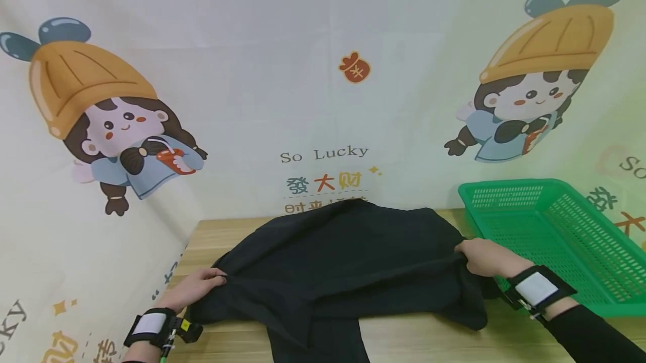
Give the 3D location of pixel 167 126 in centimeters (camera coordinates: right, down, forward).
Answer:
(-35.5, -13.1, 56.8)

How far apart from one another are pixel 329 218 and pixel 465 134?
401mm

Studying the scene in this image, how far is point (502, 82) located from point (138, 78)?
2.297ft

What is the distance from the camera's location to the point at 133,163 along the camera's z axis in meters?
0.568

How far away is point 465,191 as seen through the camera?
634mm

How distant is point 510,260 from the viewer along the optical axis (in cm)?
41.0

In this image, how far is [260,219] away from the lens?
0.791 m

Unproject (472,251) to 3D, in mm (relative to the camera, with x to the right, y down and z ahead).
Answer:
(255, 141, 469)

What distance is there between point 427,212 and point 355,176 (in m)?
0.231

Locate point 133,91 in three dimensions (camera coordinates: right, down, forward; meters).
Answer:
(-0.383, -0.192, 0.506)

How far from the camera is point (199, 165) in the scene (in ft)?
2.108

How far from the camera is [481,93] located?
532 mm

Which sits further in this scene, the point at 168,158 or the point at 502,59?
the point at 168,158

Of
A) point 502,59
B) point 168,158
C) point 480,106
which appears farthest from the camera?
point 168,158

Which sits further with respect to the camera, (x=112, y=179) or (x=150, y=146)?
(x=150, y=146)

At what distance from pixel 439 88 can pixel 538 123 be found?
23.8 cm

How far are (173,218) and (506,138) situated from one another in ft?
2.724

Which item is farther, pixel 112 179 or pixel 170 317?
pixel 112 179

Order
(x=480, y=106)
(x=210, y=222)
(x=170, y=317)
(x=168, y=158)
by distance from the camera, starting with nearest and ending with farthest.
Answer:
(x=170, y=317), (x=480, y=106), (x=168, y=158), (x=210, y=222)

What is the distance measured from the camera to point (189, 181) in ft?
2.227

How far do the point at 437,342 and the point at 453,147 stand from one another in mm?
452

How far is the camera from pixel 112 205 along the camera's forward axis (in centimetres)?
51.6

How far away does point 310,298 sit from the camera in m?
0.516
